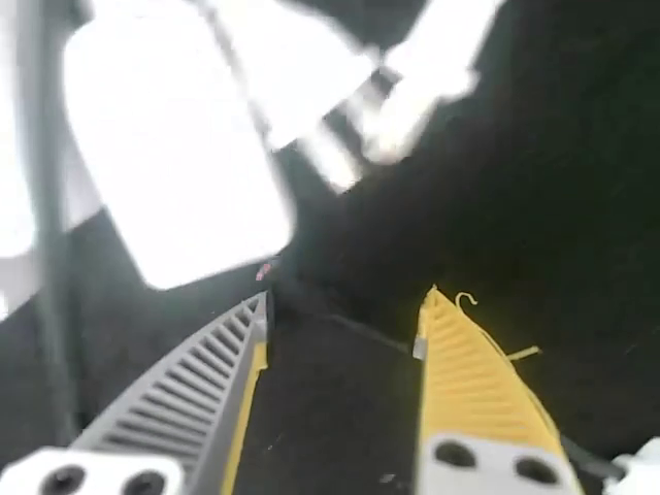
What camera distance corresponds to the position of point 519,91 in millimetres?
101

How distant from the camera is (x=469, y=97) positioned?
10.1 centimetres

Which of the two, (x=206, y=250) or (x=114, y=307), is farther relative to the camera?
(x=114, y=307)

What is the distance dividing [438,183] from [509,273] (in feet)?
0.10

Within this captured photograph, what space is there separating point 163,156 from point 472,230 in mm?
73

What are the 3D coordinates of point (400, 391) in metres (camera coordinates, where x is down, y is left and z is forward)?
(0.042, -0.023, 0.132)

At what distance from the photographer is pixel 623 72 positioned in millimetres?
101

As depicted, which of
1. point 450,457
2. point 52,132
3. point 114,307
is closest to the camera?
point 450,457

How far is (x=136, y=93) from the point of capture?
3.11 inches

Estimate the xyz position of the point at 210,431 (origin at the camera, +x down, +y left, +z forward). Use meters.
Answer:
(0.034, 0.019, 0.083)

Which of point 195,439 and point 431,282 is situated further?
point 431,282

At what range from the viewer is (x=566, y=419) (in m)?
0.14

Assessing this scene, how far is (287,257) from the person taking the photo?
0.11 m

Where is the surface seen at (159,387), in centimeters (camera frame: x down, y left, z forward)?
(2.9, 3.1, 9.2)

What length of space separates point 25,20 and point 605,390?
0.17m

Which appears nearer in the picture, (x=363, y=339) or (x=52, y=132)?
(x=52, y=132)

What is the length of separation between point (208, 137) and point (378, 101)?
3.9 cm

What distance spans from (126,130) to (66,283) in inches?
2.05

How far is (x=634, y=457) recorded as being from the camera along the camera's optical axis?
5.72 inches

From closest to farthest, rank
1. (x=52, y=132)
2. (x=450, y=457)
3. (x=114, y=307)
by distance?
1. (x=450, y=457)
2. (x=52, y=132)
3. (x=114, y=307)

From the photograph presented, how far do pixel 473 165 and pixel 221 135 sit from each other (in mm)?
58

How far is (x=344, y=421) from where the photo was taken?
13.6cm

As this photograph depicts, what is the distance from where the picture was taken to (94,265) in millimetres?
112
